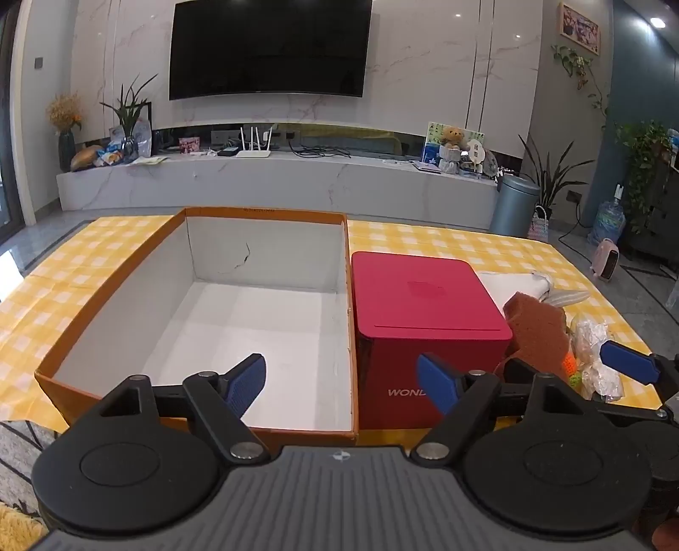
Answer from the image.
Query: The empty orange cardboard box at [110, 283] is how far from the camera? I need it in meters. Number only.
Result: 0.22
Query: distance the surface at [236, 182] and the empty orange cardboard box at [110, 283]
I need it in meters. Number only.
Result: 1.66
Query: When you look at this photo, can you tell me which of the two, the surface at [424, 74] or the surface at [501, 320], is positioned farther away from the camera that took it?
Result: surface at [424, 74]
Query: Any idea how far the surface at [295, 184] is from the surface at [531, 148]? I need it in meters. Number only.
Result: 1.64
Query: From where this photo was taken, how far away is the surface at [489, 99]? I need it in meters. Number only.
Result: 1.62
